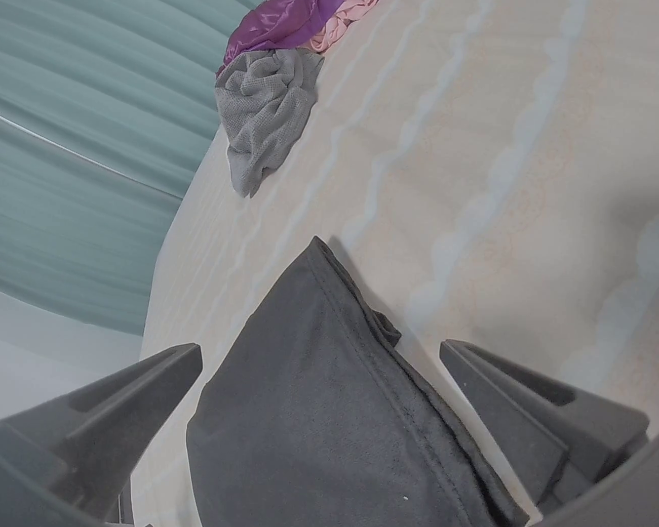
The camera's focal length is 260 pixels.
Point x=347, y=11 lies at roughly 28.1 centimeters from the camera.
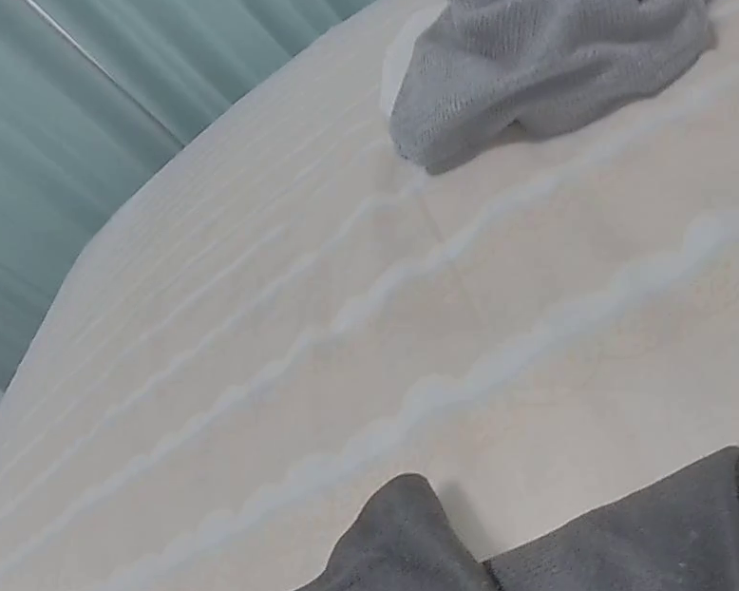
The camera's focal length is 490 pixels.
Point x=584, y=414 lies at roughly 12.6 centimeters from the camera.
